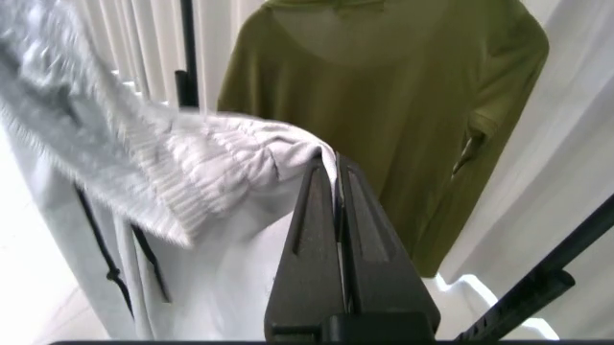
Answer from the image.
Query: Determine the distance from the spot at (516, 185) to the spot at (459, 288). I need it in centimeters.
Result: 51.9 cm
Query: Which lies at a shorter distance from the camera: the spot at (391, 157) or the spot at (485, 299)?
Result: the spot at (391, 157)
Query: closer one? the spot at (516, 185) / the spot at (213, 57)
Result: the spot at (516, 185)
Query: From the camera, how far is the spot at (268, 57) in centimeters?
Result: 37.1 cm
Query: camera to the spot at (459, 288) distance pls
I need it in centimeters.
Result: 123.0 cm
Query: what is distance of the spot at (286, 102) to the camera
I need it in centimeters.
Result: 41.4 cm
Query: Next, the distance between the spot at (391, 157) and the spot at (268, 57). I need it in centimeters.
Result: 24.1 cm
